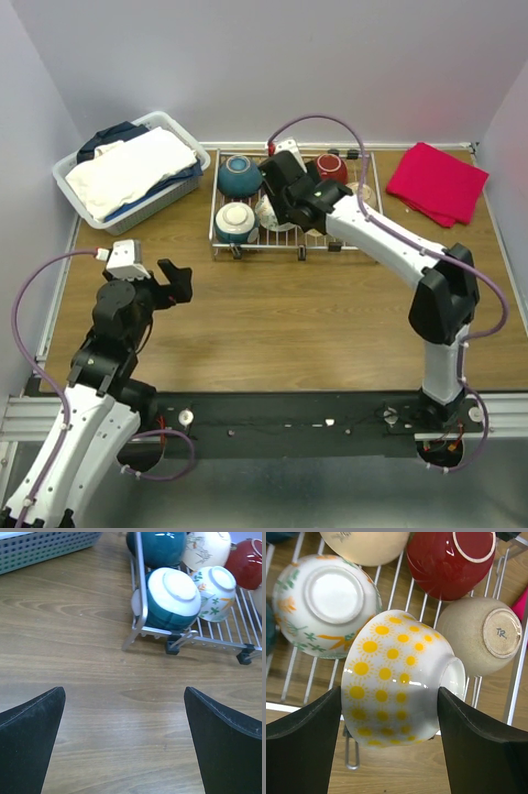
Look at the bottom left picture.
(1) Check which is nearer my gripper tips — the cream bowl @ 205,545 or the floral bowl @ 216,589. Reply in plain English.
Solution: Closest is the floral bowl.
